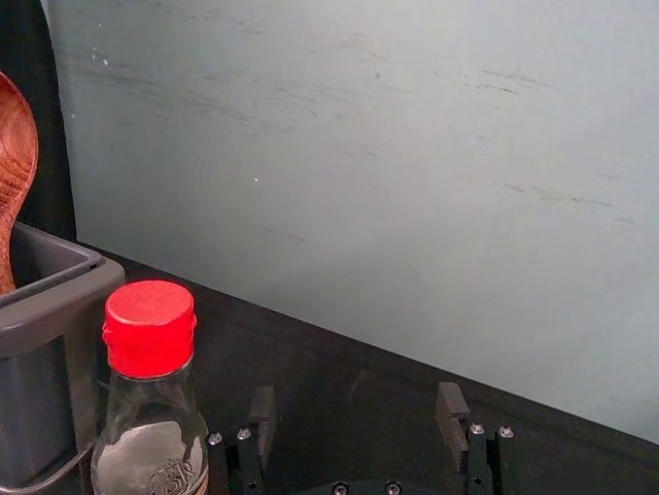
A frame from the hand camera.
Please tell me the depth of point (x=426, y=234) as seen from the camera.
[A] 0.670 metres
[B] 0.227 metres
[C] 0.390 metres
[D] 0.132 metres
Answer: [A] 0.670 metres
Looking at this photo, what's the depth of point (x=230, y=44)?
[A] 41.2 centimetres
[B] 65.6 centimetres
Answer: [B] 65.6 centimetres
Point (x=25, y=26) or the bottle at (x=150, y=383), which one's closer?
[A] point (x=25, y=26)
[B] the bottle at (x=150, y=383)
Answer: [B] the bottle at (x=150, y=383)
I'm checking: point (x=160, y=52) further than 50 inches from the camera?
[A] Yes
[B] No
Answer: [B] No
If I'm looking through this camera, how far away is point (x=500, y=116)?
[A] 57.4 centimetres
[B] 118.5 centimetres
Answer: [A] 57.4 centimetres
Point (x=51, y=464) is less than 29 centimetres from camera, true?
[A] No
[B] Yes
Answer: [B] Yes
